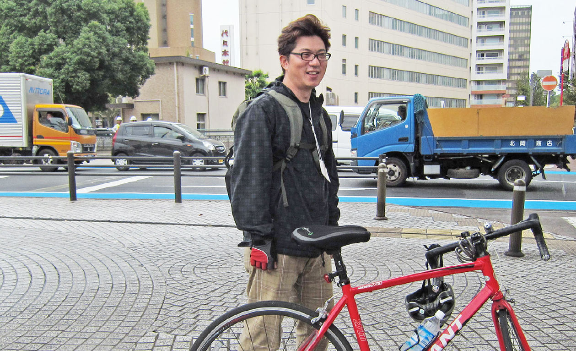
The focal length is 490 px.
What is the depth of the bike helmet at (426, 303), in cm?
213.3
